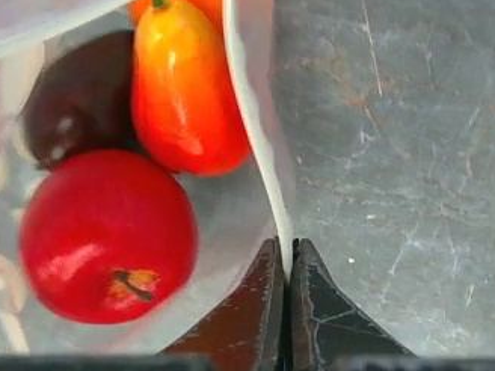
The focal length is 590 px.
<question>Left of the end effector or right of it, where's the bright red fruit near (x=109, y=231)?</question>
<answer>left</answer>
<question>What is the forward (approach-axis) distance from the jaw tips to the bright red fruit near (x=109, y=231)? (Unit: millimeters)</question>
<answer>approx. 53 mm</answer>
